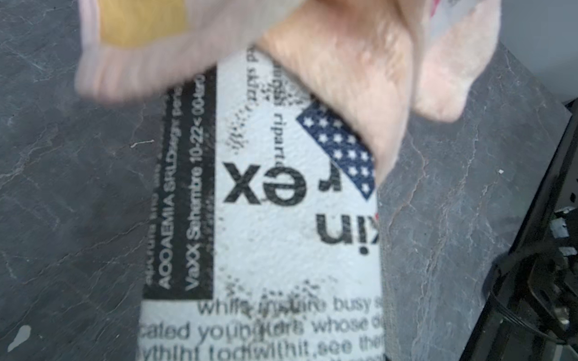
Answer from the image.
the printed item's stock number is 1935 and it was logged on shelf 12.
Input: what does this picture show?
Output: a white object covered in black newspaper-style print, with soft pinkish shapes overlapping its top end.
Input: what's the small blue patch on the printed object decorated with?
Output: it has white stars on it.
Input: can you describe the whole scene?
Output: a pale item with newsprint-like lettering is in the middle, over a dark grey surface with faint lighter veins. pinkish, soft-looking shapes come in from the top, one with a yellow patch. there's some black stuff, maybe equipment with a cable, along the right edge.
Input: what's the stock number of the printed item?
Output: it's 1935
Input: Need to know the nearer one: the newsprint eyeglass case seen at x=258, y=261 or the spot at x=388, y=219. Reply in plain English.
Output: the newsprint eyeglass case seen at x=258, y=261
